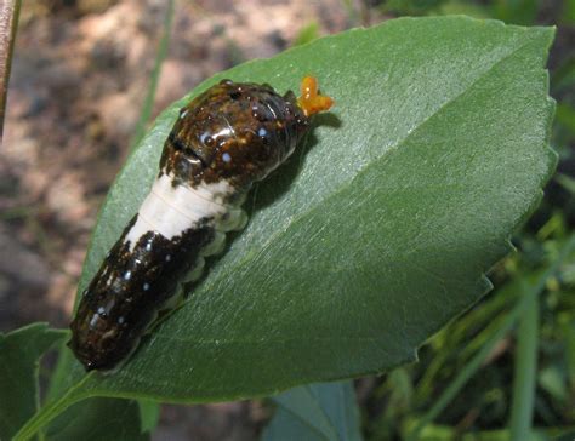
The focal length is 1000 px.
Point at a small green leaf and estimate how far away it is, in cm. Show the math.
Location: (353, 213)
Edge pixels: (73, 395), (550, 39)
Size in the image = √((550 - 73)² + (395 - 39)²) = 595 px
Physical size ≈ 6.7 cm
Depth = focal length · physical size / size in the image = 1000 · 6.7 / 595 = 11.3 cm
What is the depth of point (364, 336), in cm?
10.8
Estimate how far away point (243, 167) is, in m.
0.13
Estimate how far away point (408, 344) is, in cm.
10.6
